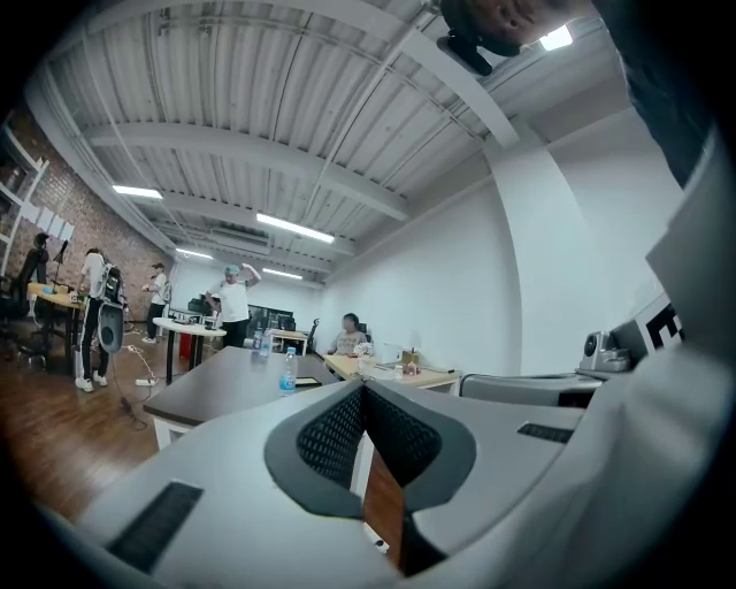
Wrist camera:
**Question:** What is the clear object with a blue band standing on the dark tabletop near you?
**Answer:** A plastic bottle

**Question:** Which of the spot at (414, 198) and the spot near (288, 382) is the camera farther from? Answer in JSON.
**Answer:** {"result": "spot at (414, 198)"}

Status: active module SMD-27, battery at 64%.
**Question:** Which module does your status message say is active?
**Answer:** SMD-27

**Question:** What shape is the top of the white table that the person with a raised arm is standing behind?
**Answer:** Round

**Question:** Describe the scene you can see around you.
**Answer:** You are in a workshop-like room with a white beamed ceiling, strip lights, a wooden floor and a brick wall on the left. Several people are standing or sitting around tables, and someone is leaning in at the top of the view. A large pale grey piece with dark mesh openings fills the foreground.

